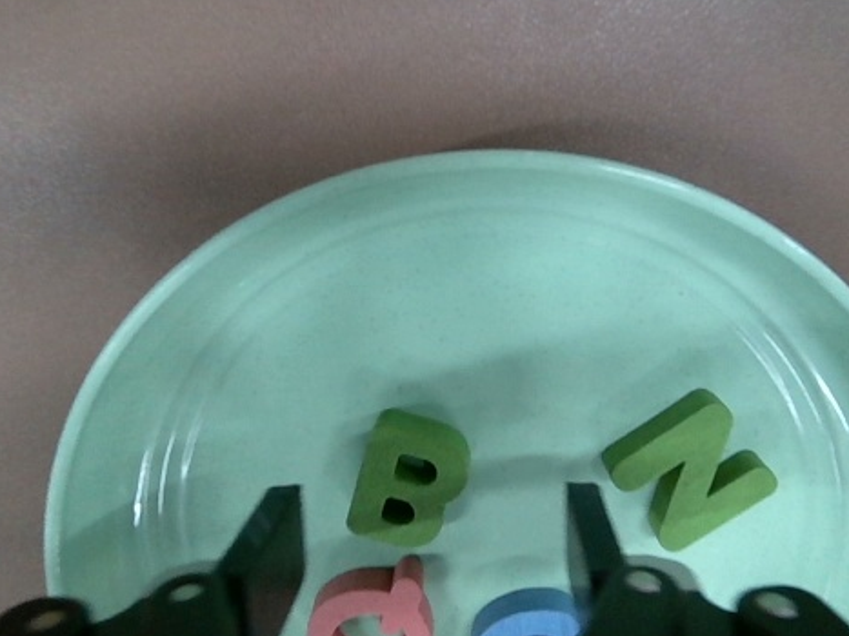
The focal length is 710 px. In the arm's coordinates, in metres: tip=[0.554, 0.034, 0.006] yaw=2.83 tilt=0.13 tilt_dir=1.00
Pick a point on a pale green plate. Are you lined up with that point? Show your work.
Pale green plate: pixel (533, 300)
Where the gripper would land: (432, 512)
Offset right in the image ≈ 0.024 m
Offset up in the image ≈ 0.050 m
Image right, in the arm's axes = (cos(yaw), sin(yaw)) = (cos(2.83), sin(2.83)) = (-0.952, 0.307)
Image up, in the arm's axes = (-sin(yaw), cos(yaw)) = (-0.307, -0.952)
Move = offset right × image right + offset up × image up = 0.024 × (-0.952, 0.307) + 0.050 × (-0.307, -0.952) = (-0.038, -0.040) m
New position = tip + move = (0.554, 0.034) + (-0.038, -0.040) = (0.516, -0.006) m
Distance to move = √((-0.038)² + (-0.040)²) = 0.055 m
Lined up (within 0.02 m)? 0.055 ≥ 0.02, so no
